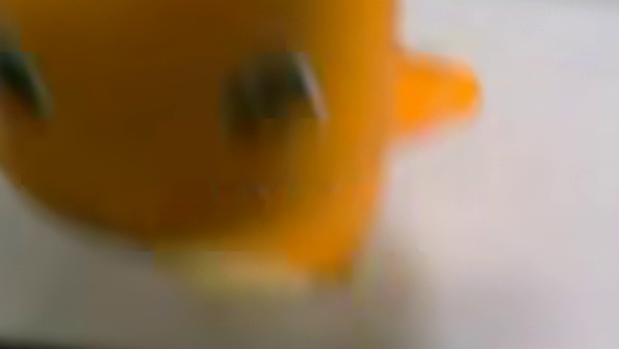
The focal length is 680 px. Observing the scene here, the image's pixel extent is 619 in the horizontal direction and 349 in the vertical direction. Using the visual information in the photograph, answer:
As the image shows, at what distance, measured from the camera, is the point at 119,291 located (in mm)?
184

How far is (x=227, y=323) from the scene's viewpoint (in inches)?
7.06

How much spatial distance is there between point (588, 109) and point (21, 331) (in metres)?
0.177

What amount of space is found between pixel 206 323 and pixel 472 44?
12.1 cm

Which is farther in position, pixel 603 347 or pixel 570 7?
pixel 570 7

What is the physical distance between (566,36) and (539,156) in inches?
1.82

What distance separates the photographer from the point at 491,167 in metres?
0.199

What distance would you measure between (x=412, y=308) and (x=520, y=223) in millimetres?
41

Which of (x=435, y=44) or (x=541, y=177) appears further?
(x=435, y=44)

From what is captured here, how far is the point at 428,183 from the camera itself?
19.7 centimetres

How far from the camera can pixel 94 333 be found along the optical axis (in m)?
0.179

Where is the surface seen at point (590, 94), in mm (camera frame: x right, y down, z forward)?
(88, -25, 209)

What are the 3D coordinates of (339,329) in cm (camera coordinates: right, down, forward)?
(0.8, 4.2, 17.8)

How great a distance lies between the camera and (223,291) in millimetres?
183

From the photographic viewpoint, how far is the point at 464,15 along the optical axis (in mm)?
223

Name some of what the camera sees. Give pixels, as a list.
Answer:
- orange toy (177, 50)

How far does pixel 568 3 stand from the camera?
0.225 metres

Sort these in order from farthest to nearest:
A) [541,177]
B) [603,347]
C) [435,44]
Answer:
[435,44] > [541,177] > [603,347]
